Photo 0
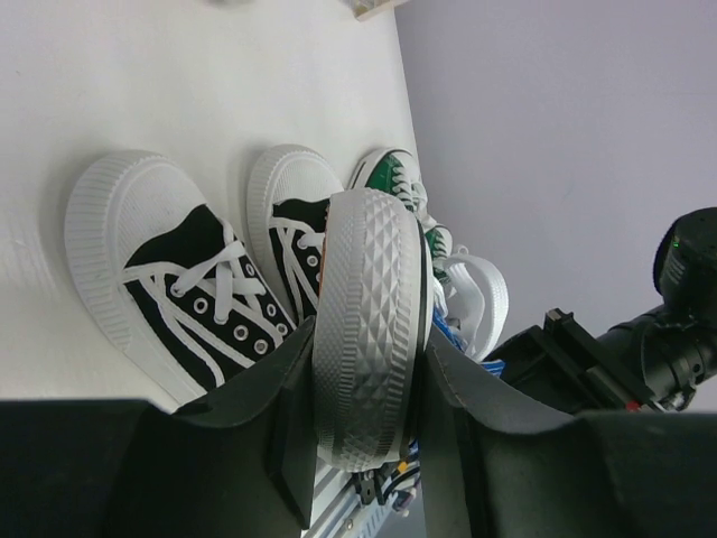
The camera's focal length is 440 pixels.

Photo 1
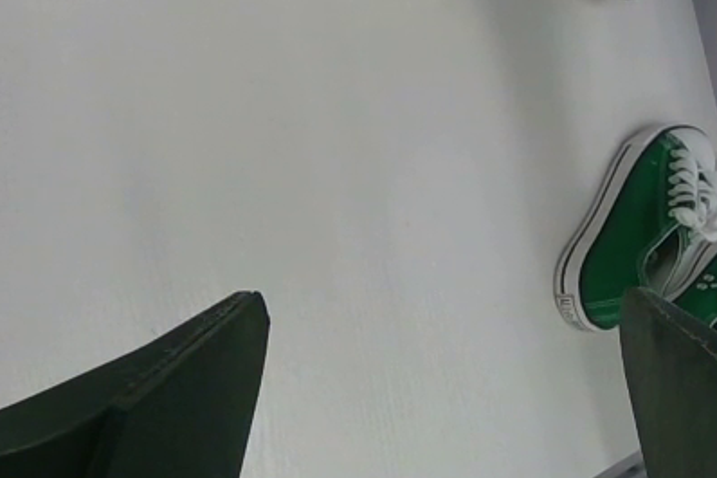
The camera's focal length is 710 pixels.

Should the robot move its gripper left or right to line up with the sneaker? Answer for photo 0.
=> left
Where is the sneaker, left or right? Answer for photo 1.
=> right
